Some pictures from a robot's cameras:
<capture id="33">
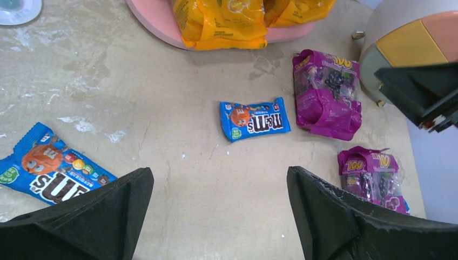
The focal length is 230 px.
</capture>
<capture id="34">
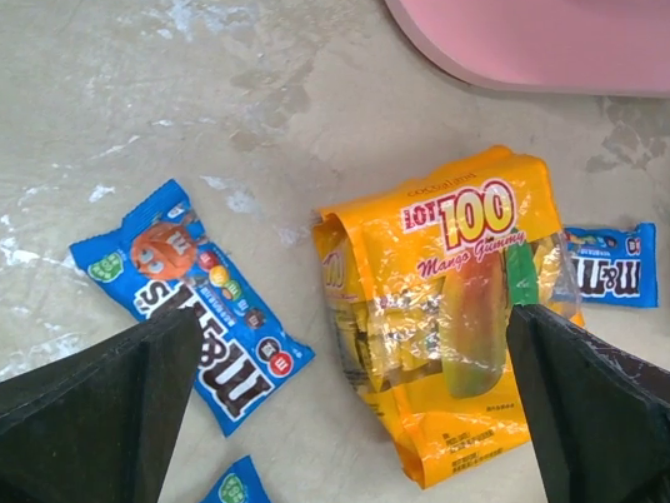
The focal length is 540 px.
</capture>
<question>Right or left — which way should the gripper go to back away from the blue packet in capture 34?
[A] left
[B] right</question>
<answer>B</answer>
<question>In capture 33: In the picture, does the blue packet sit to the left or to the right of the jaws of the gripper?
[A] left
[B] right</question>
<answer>A</answer>
